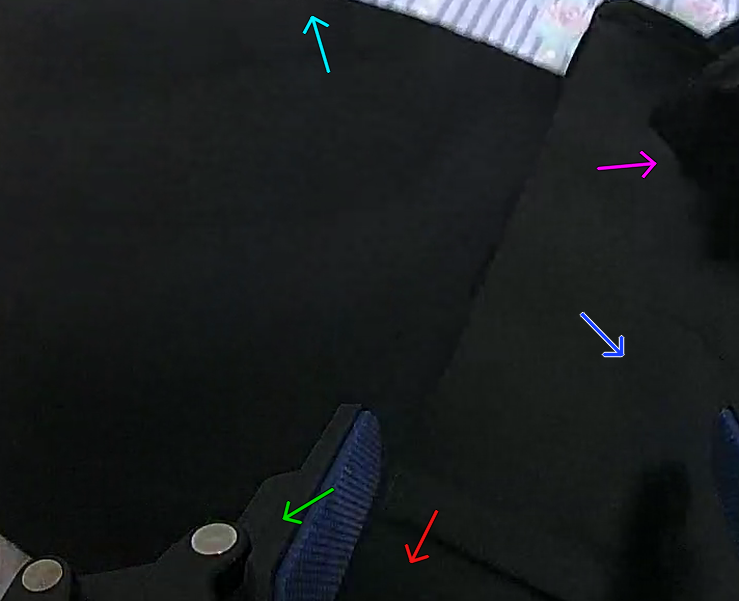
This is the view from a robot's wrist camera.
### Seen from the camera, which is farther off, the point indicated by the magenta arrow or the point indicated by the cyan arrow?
the point indicated by the cyan arrow

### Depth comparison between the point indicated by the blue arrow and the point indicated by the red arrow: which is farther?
the point indicated by the blue arrow

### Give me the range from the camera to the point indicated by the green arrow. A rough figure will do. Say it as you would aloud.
eighty-nine millimetres

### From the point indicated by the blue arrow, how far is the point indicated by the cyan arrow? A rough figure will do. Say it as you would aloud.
one hundred sixty millimetres

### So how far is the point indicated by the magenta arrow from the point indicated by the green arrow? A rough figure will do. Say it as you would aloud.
one hundred sixty-five millimetres

